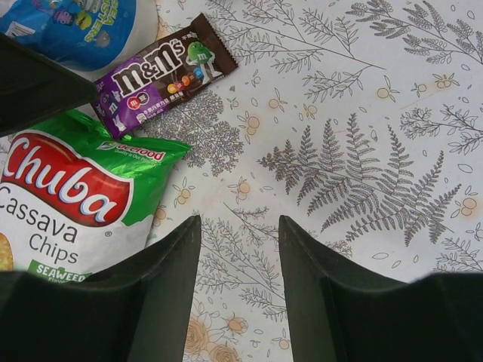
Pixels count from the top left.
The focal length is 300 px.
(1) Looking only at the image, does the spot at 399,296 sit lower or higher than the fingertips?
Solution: lower
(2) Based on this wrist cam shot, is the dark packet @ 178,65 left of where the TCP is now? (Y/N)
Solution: Y
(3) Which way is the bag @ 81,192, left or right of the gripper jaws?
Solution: left
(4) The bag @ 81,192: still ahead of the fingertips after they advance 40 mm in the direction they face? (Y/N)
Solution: Y
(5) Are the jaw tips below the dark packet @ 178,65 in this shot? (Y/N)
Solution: Y
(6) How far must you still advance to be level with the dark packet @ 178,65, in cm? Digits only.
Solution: 17.3
